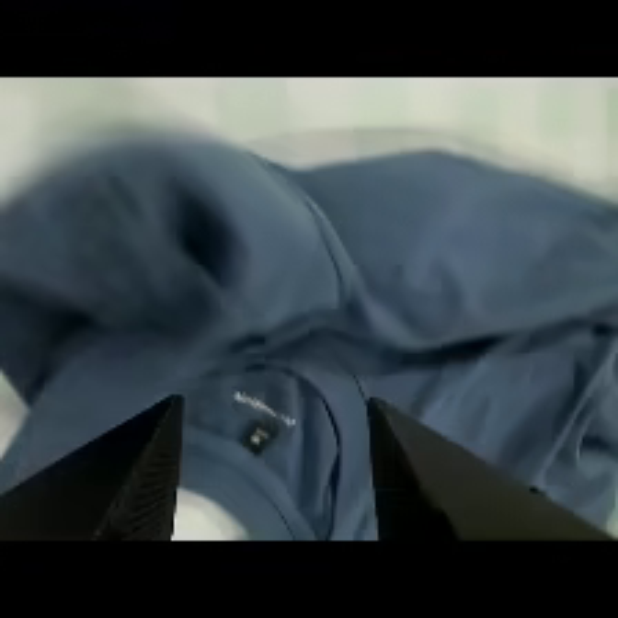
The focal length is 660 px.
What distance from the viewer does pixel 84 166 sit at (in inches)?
10.01

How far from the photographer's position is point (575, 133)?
0.437 metres

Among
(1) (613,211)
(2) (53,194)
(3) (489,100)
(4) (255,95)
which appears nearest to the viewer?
(2) (53,194)

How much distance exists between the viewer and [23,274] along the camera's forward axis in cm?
24.3

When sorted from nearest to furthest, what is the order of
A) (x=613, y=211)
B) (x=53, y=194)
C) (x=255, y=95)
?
(x=53, y=194) → (x=255, y=95) → (x=613, y=211)

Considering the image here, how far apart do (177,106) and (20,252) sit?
90 mm

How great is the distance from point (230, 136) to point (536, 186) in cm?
21.9

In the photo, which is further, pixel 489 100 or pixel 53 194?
pixel 489 100

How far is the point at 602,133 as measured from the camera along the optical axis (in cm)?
45.6

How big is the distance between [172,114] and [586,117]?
0.301m

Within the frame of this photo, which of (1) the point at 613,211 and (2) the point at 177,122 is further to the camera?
(1) the point at 613,211

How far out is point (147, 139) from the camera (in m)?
0.271

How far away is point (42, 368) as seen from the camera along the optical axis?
252 mm

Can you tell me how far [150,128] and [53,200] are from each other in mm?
52

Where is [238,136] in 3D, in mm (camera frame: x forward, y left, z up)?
(296, 22, 82)

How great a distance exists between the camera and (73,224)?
250 millimetres

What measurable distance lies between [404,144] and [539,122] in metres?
0.117

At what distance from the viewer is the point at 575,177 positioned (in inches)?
17.49

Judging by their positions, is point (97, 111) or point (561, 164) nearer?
point (97, 111)

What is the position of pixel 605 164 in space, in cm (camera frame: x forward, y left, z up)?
(46.3, -22.2, 10.9)

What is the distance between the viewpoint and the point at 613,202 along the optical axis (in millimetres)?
471

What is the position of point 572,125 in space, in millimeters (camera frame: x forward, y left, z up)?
(434, -186, 127)

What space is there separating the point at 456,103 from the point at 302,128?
4.26 inches
